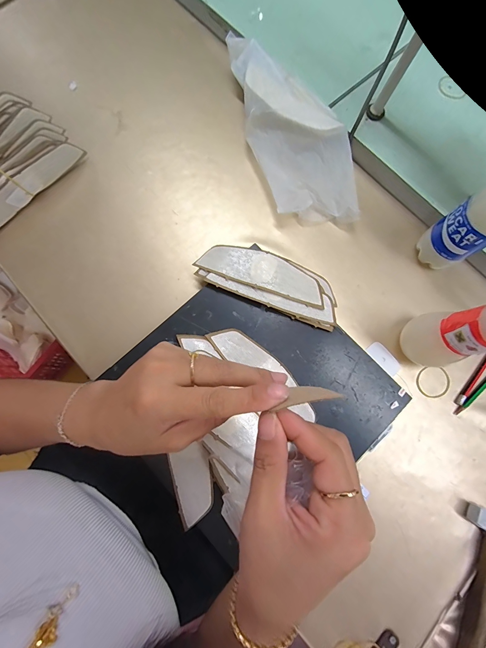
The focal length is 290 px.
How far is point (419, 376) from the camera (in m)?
0.41
